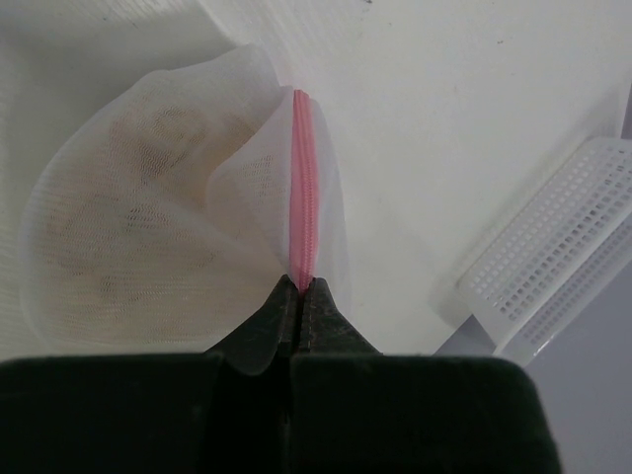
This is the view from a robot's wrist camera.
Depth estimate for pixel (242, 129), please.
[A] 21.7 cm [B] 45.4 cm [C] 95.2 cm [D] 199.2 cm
A
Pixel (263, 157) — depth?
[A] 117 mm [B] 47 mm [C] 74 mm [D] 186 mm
D
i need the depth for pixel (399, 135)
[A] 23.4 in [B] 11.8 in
B
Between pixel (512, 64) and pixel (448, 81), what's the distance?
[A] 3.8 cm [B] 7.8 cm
B
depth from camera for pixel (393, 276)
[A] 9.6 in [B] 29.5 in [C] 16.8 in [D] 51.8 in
C
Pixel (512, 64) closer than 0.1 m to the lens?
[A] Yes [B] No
B
